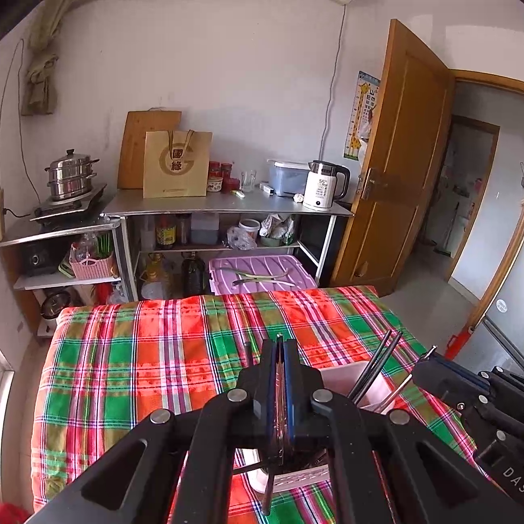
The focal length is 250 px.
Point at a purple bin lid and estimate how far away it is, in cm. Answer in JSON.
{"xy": [271, 264], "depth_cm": 144.4}
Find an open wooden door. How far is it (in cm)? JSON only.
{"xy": [397, 161], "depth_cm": 119.2}
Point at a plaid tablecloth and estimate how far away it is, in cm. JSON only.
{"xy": [143, 363], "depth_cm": 34.7}
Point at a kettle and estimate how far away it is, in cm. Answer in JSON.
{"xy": [322, 185], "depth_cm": 109.8}
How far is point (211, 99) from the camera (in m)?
1.041
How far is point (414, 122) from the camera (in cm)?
108.1
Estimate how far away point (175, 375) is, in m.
0.345
